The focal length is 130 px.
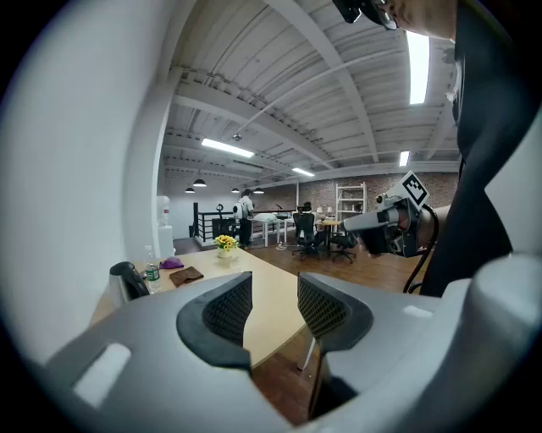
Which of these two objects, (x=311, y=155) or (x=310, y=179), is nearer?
(x=311, y=155)

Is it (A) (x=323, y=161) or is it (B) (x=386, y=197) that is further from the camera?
(A) (x=323, y=161)

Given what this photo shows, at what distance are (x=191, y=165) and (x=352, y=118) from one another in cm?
536.5

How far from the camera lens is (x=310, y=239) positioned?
2.636m

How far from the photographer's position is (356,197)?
14.158 ft

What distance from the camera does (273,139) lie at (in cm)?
315.2

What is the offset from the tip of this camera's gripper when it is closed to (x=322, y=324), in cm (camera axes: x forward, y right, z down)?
(-4.9, 2.2, 1.4)

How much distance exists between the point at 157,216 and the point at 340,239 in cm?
333.1

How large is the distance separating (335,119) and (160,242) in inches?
150.27

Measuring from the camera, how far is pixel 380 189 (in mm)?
3789

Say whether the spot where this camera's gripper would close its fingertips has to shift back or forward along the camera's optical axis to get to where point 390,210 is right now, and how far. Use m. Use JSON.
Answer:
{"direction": "forward", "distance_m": 0.083}

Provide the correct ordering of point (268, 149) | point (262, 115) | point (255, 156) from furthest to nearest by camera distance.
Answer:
point (255, 156), point (268, 149), point (262, 115)

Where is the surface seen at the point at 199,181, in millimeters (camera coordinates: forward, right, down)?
(4344, -2770, -1228)

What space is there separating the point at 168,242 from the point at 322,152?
4.463m

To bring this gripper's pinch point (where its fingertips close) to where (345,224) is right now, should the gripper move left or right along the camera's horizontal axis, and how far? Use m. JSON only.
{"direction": "right", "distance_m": 0.123}

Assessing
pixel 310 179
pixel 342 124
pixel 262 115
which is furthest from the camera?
pixel 310 179

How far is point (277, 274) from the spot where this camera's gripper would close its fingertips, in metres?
0.698

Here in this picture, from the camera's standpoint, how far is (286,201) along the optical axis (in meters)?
5.799

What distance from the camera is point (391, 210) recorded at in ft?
0.631

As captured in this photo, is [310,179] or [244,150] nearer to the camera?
[244,150]

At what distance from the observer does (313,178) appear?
5.194 metres

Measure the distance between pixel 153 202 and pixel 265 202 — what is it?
5417mm

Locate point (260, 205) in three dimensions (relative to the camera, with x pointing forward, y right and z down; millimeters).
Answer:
(6590, -665, -421)

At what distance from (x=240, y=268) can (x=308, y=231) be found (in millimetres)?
2124

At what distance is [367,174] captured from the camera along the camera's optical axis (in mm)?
4000

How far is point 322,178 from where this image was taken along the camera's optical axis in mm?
5034

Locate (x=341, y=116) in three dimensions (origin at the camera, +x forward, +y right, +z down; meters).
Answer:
(2.010, 1.369, -1.962)
